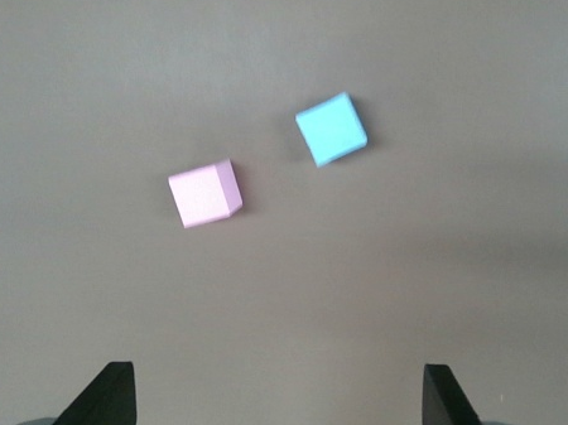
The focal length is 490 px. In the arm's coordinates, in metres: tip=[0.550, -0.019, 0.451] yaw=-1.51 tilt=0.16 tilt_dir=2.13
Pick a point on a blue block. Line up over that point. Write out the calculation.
Blue block: at (332, 128)
Spot straight below the gripper: (352, 197)
Gap right in the picture ≈ -0.018 m
Gap up in the picture ≈ 0.086 m
Picture right, in the arm's axes = (cos(yaw), sin(yaw)) = (cos(-1.51), sin(-1.51)) = (0.061, -0.998)
Picture up, in the arm's axes = (-sin(yaw), cos(yaw)) = (0.998, 0.061)
Move = gap right × picture right + gap up × picture up = -0.018 × (0.061, -0.998) + 0.086 × (0.998, 0.061) = (0.085, 0.023) m
Goal = tip + move = (0.550, -0.019) + (0.085, 0.023) = (0.635, 0.004) m
Length of the move = √(0.085² + 0.023²) = 0.088 m
Lined up before the move (within 0.02 m)? 0.088 ≥ 0.02, so no
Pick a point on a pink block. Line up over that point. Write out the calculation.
Pink block: at (206, 193)
Spot straight below the gripper: (352, 197)
Gap right in the picture ≈ -0.166 m
Gap up in the picture ≈ 0.014 m
Picture right, in the arm's axes = (cos(yaw), sin(yaw)) = (cos(-1.51), sin(-1.51)) = (0.061, -0.998)
Picture up, in the arm's axes = (-sin(yaw), cos(yaw)) = (0.998, 0.061)
Move = gap right × picture right + gap up × picture up = -0.166 × (0.061, -0.998) + 0.014 × (0.998, 0.061) = (0.004, 0.167) m
Goal = tip + move = (0.550, -0.019) + (0.004, 0.167) = (0.554, 0.148) m
Length of the move = √(0.004² + 0.167²) = 0.167 m
Lined up before the move (within 0.02 m)? 0.167 ≥ 0.02, so no
